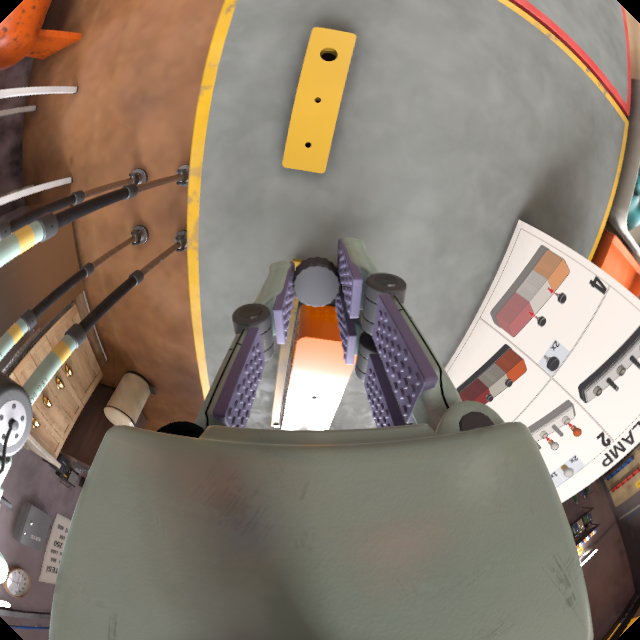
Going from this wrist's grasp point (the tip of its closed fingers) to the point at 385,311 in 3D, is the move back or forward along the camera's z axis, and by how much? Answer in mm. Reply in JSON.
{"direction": "back", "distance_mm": 52}

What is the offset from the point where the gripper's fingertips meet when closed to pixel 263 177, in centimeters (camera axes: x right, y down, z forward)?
(-5.3, -12.5, 9.8)

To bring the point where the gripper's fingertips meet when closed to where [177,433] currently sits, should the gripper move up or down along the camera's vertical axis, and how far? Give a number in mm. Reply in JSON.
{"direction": "down", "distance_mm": 40}

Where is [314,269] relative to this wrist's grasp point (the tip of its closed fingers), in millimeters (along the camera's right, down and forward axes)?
(-1, -10, -4)

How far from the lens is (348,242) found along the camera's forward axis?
4.83 inches

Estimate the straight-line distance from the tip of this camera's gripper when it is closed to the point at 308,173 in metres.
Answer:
0.161

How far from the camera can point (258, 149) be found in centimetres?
21.1

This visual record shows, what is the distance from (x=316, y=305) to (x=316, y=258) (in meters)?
0.025

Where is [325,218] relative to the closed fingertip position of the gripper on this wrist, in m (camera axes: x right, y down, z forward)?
(0.008, -0.089, 0.125)

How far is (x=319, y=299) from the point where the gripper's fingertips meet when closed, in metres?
0.007

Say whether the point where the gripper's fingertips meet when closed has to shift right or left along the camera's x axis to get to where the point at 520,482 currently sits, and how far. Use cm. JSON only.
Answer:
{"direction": "right", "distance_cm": 3.4}

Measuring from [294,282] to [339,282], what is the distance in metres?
0.023

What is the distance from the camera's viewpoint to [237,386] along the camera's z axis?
0.228ft

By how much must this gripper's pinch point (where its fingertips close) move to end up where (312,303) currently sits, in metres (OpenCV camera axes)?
(-0.002, 0.006, 0.008)

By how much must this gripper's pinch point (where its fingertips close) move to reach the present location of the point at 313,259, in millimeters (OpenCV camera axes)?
(-1, -16, 1)

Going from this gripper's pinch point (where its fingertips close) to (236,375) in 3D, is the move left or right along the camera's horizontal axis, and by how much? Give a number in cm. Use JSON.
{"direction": "left", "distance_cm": 2.2}

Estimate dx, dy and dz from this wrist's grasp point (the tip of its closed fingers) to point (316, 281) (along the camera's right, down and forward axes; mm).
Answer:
(0, -5, 0)

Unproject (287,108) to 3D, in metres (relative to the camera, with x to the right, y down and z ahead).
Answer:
(-0.030, -0.197, 0.188)

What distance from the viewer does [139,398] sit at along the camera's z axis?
1467 millimetres
